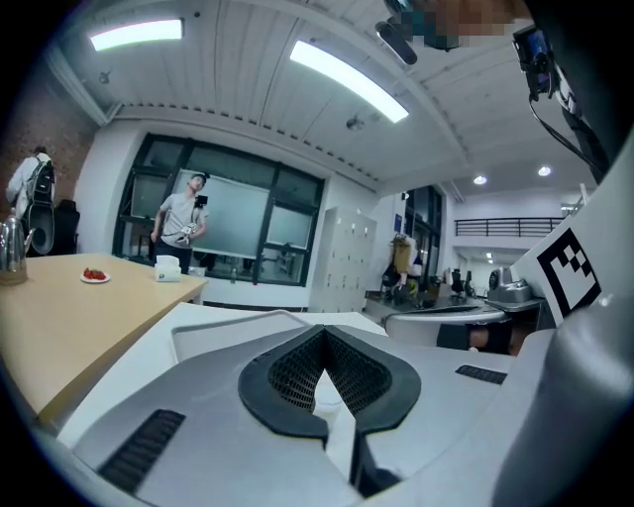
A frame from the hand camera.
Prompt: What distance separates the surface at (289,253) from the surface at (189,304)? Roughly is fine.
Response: about 2.2 metres

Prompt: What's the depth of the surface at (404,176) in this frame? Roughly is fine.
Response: about 2.4 metres

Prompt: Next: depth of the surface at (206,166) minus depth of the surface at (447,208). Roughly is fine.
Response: about -3.3 metres

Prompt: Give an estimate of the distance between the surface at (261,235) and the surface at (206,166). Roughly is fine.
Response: about 1.5 metres

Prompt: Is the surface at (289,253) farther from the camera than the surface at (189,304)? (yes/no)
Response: yes

